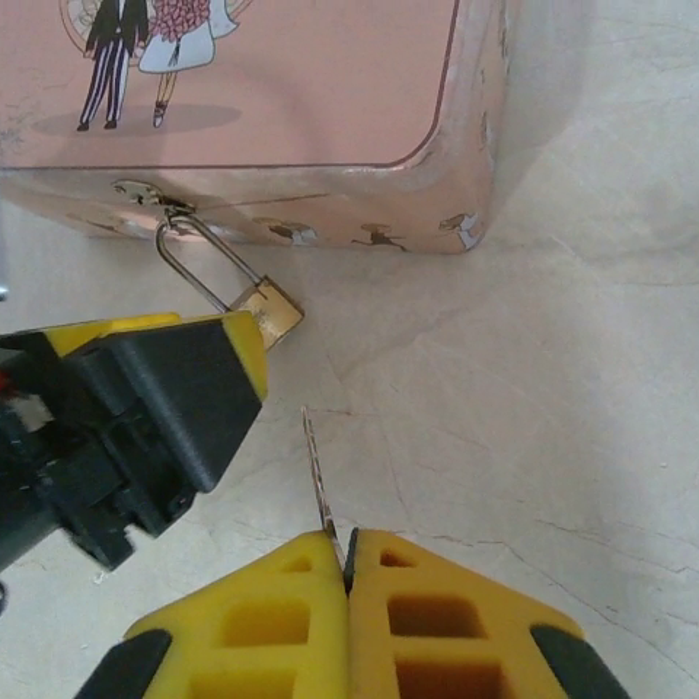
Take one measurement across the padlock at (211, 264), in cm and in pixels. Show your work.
Actual size ≈ 9.3 cm
Edges: (122, 181), (286, 334)
Size in pixels = √((286 − 122)² + (334 − 181)²) = 224 px
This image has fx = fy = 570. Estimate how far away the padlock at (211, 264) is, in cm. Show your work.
Distance = focal length × actual size / size in pixels = 570 × 9.3 / 224 = 23.7 cm
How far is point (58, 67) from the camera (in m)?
0.239
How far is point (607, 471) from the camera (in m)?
0.212
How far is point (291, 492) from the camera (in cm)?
26.0
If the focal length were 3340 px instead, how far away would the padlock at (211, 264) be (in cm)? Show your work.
Distance = focal length × actual size / size in pixels = 3340 × 9.3 / 224 = 138.7 cm
